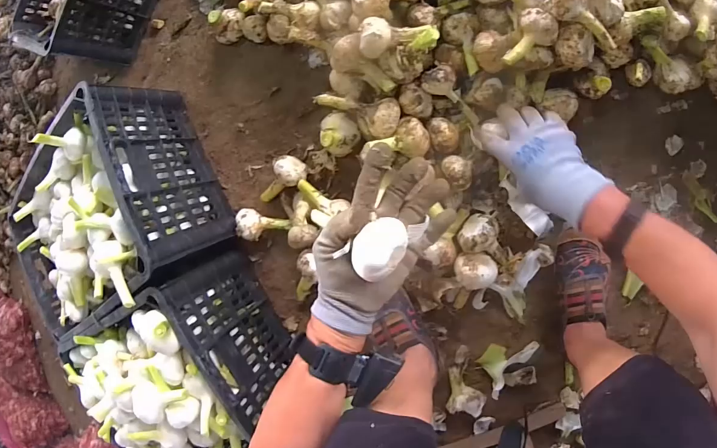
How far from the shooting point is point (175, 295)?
449mm

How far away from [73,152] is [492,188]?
61.3cm

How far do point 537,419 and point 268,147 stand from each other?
0.66m

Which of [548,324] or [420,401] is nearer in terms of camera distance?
[420,401]

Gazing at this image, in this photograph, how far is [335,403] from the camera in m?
0.35

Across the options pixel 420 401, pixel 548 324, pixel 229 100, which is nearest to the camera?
pixel 420 401

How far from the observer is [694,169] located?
397 millimetres

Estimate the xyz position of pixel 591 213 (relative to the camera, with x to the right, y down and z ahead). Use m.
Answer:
(0.229, -0.010, 0.316)

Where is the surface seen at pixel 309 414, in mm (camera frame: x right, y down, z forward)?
(-49, 183, 323)

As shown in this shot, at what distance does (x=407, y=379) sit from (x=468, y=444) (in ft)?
0.91

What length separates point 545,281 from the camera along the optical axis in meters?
0.50

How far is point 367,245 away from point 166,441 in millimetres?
457

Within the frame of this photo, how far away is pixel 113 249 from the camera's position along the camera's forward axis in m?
0.42

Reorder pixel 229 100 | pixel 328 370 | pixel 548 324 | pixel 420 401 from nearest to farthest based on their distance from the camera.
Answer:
1. pixel 328 370
2. pixel 420 401
3. pixel 548 324
4. pixel 229 100

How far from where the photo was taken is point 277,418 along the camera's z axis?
32.2cm

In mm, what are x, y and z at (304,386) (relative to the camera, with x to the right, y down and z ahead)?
(-53, 155, 332)

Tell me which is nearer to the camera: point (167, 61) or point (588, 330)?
point (588, 330)

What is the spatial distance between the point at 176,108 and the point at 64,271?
0.34 m

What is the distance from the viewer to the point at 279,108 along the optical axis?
1.844 feet

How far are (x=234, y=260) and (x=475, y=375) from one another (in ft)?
1.46

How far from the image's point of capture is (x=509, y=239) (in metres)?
0.50

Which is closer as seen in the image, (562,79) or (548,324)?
(562,79)

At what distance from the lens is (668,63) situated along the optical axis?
13.42 inches
